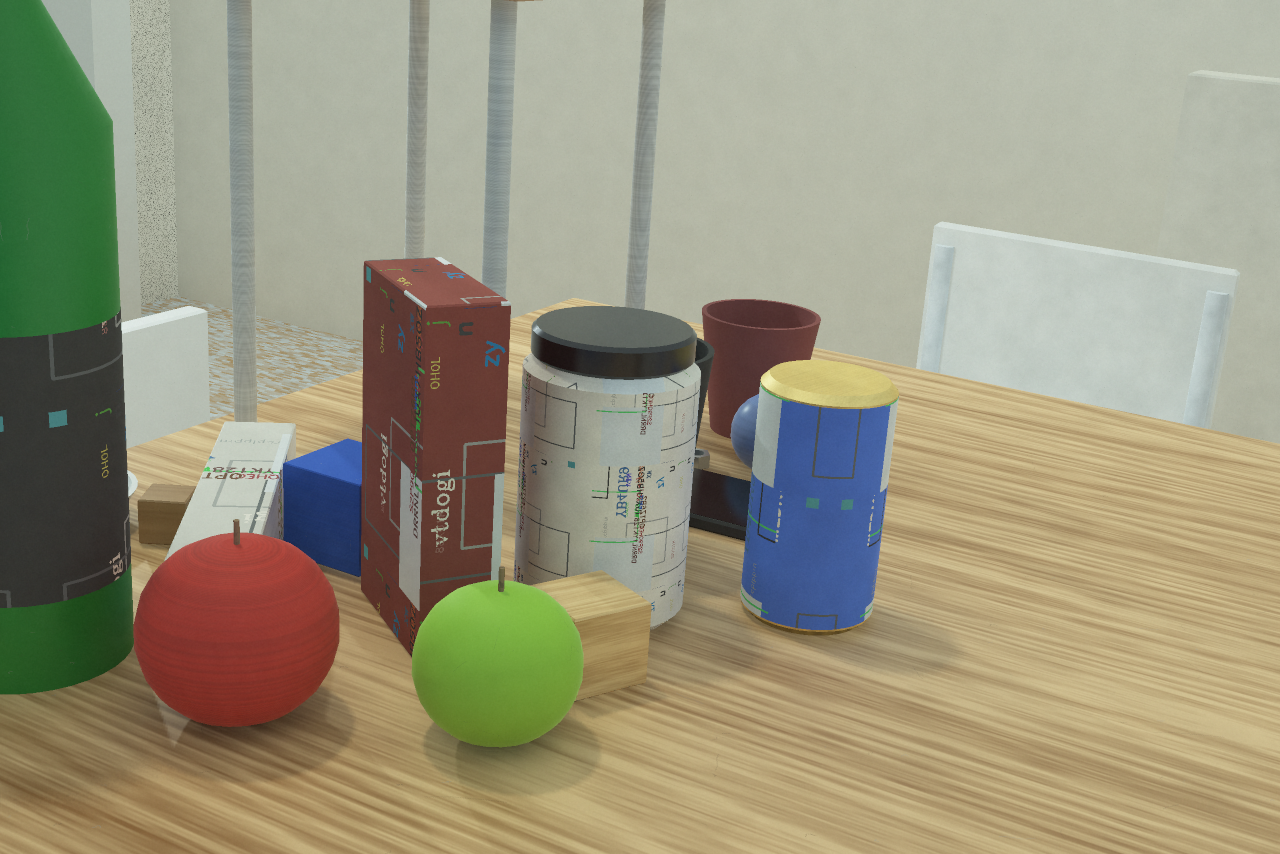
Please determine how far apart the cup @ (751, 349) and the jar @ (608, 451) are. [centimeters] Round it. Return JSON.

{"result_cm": 31}

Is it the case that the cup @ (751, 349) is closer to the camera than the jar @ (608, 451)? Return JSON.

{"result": false}

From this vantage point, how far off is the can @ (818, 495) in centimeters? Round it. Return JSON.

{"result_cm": 73}

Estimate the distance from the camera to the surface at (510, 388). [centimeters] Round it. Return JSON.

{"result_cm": 110}

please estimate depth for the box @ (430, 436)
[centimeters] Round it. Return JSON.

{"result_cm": 67}

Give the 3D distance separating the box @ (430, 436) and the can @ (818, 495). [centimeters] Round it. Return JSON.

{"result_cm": 19}

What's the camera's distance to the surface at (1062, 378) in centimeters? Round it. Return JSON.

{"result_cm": 221}

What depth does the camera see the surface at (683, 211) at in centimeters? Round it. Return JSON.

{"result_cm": 389}

